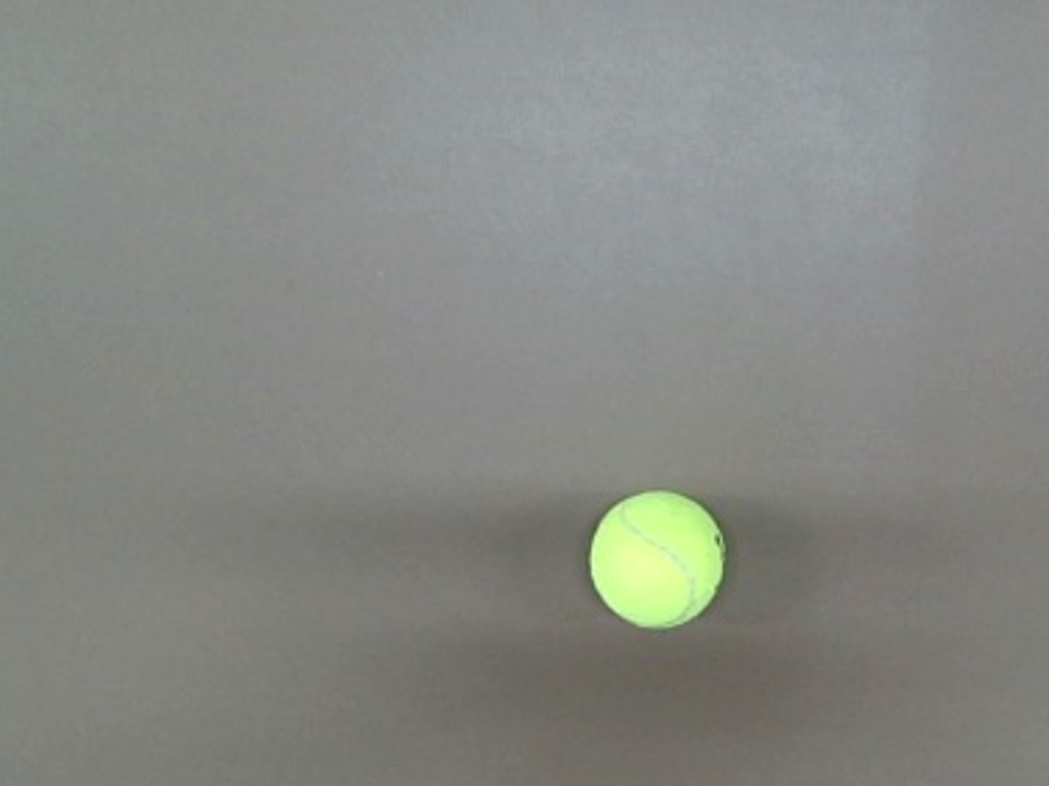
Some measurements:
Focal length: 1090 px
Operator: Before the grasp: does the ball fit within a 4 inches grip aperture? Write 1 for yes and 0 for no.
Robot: 1
